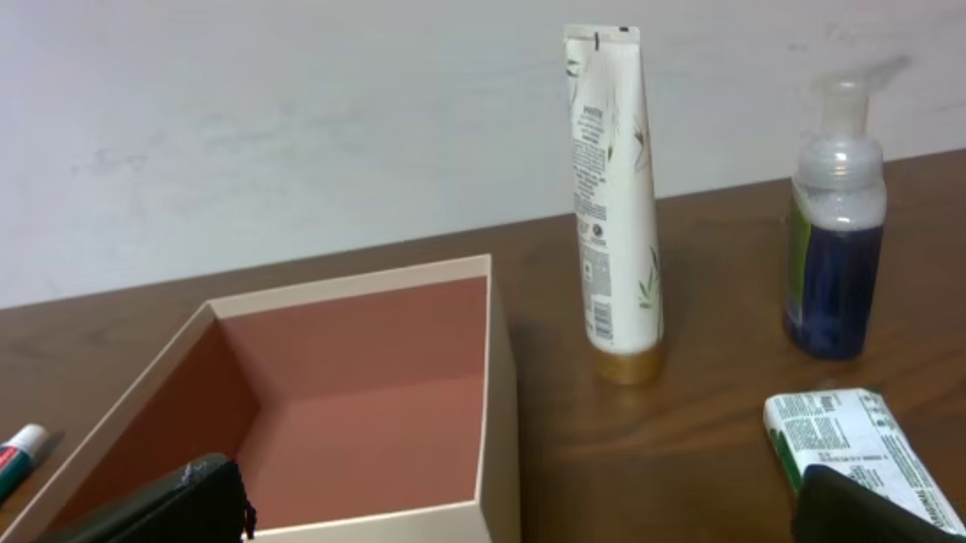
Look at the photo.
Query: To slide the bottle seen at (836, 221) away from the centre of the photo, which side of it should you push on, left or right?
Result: left
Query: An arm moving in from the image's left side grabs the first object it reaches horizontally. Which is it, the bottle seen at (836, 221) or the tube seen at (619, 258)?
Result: the tube
